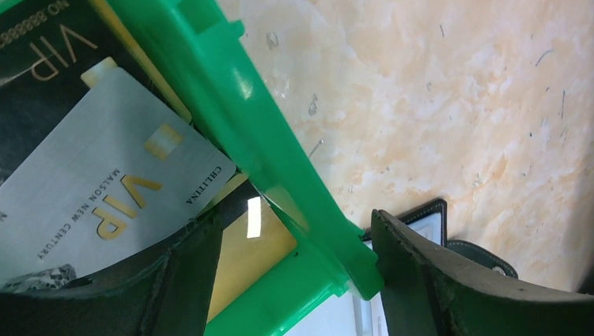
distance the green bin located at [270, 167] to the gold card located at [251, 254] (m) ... 0.09
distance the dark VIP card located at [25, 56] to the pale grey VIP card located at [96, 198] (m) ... 0.05
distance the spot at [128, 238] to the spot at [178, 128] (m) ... 0.04
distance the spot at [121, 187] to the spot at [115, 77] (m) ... 0.04
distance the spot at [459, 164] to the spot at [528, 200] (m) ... 0.11
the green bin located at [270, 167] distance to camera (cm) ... 9
